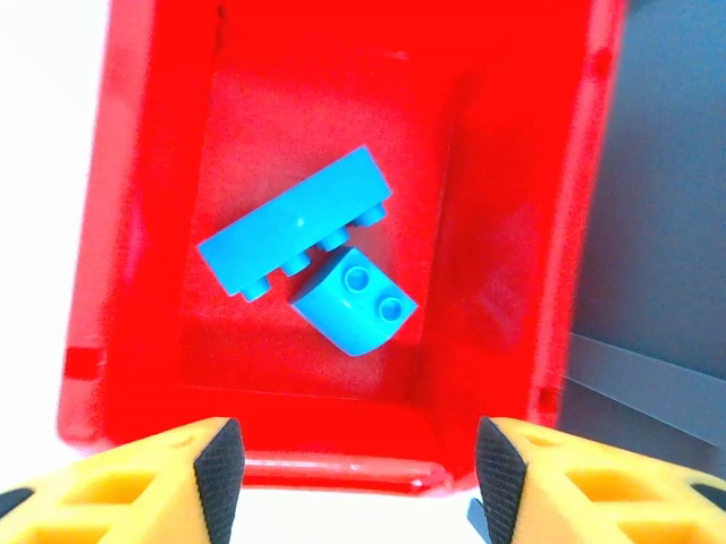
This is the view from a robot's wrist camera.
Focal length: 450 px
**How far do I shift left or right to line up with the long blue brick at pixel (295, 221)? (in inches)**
left 0.8 inches

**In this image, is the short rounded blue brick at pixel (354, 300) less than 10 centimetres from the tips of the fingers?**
yes

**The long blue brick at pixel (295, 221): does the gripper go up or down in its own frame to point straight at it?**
up

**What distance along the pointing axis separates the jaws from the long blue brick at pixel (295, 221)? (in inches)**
2.7 inches

